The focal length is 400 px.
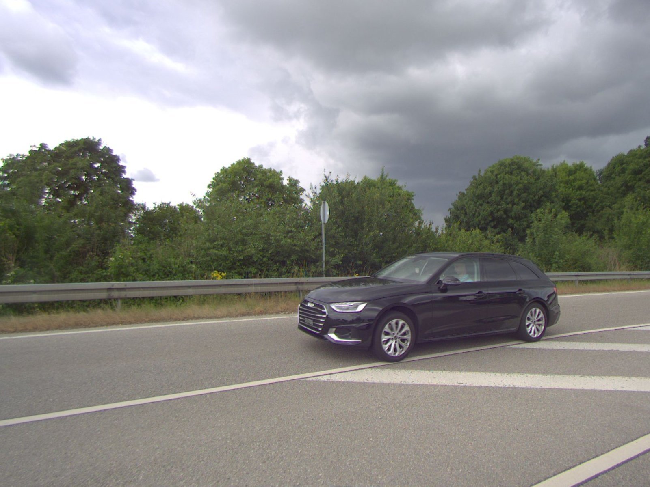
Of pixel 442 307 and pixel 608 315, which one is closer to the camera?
pixel 442 307

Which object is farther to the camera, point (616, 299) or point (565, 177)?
point (565, 177)

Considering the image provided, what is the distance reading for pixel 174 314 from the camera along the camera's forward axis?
815 centimetres

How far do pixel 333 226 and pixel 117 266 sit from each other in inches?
268

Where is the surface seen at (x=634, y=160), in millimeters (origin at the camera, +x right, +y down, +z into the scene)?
(27094, -7025, 33565)

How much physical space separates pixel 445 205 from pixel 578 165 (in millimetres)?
16535

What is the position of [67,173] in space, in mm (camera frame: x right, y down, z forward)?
(-15858, -4139, 25627)

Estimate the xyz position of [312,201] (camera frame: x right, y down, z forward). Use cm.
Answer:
(-41, -137, 1347)

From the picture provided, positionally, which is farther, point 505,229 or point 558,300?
point 505,229

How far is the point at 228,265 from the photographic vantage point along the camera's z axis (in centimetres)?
1120

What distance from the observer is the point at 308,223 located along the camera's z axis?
13.1 meters

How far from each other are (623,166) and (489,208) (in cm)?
1325

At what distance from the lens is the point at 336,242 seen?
12378 mm

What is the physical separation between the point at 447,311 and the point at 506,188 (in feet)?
104

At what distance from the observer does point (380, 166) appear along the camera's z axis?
1279 cm

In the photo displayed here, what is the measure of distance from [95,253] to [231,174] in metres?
21.7

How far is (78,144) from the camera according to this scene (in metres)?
27.9

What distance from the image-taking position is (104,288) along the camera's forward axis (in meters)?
8.11

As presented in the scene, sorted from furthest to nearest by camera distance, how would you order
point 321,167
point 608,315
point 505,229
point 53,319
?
point 505,229, point 321,167, point 608,315, point 53,319

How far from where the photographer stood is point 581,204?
38.3 m

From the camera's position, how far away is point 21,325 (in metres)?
7.00

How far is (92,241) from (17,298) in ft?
9.56

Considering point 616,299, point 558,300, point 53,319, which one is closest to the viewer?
point 558,300
